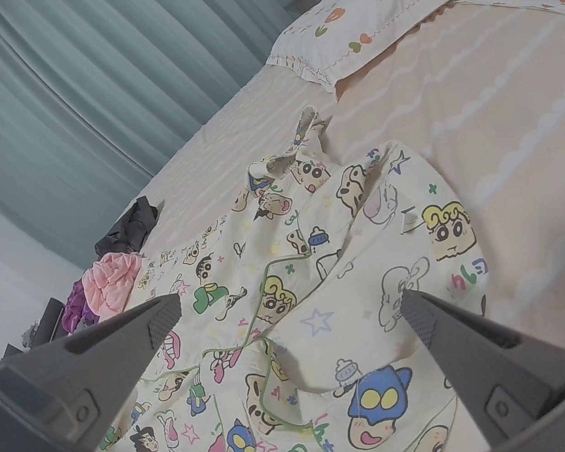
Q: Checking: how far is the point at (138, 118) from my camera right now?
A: approx. 1327 mm
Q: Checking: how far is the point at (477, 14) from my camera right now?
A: approx. 212 mm
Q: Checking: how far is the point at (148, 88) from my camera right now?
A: approx. 1212 mm
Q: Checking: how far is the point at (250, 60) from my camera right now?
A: approx. 1239 mm
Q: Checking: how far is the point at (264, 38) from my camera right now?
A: approx. 1174 mm
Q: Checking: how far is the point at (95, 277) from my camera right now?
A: approx. 512 mm
